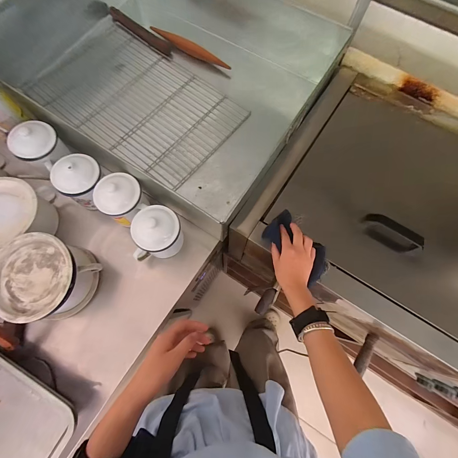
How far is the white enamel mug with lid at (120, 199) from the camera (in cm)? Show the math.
Edge pixels: (100, 179), (138, 211)
True size ≈ 12.2 cm
Apparent size = √((138 - 100)² + (211 - 179)²) = 50 px
Focal length ≈ 250 px
Depth = focal length × true size / apparent size = 250 × 12.2 / 50 = 61.0 cm
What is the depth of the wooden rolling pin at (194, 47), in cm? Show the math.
Edge pixels: (149, 28), (231, 68)
True size ≈ 30.5 cm
Apparent size = √((231 - 149)² + (68 - 28)²) = 91 px
Depth = focal length × true size / apparent size = 250 × 30.5 / 91 = 83.8 cm
